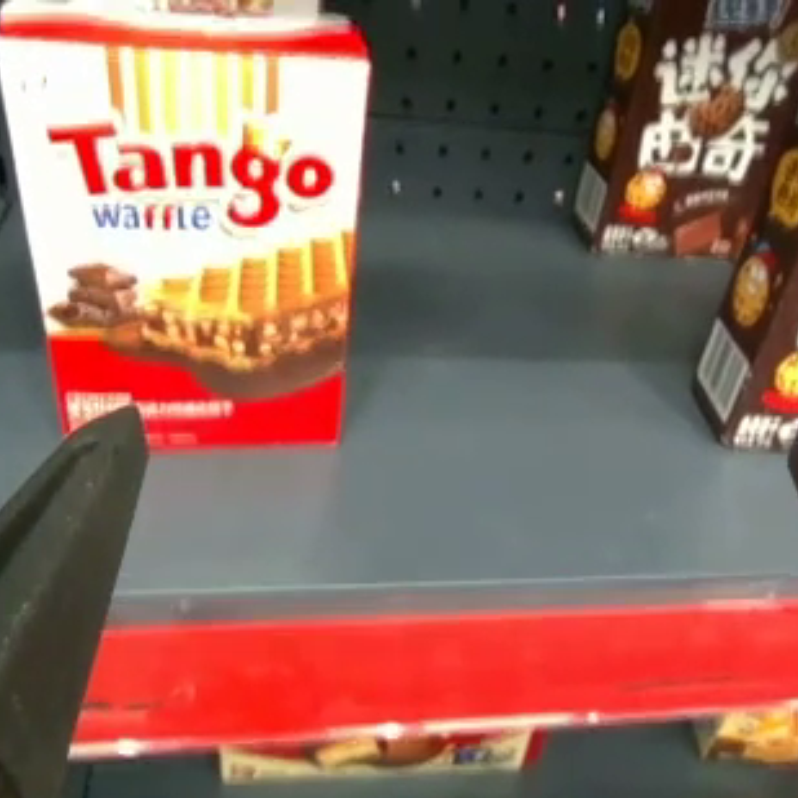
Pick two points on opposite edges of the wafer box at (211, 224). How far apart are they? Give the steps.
True span ≈ 9.7 cm
Opposite edges: (24, 224), (357, 224)
Apparent span = 357 - 24 = 333 px
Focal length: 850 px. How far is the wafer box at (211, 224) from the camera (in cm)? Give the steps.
Distance from the camera = focal length · true span / apparent span = 850 · 9.7 / 333 = 24.8 cm
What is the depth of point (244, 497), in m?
0.293
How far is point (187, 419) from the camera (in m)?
0.298
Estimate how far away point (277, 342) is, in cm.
28.6
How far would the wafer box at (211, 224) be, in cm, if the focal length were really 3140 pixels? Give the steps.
Distance from the camera = focal length · true span / apparent span = 3140 · 9.7 / 333 = 91.5 cm
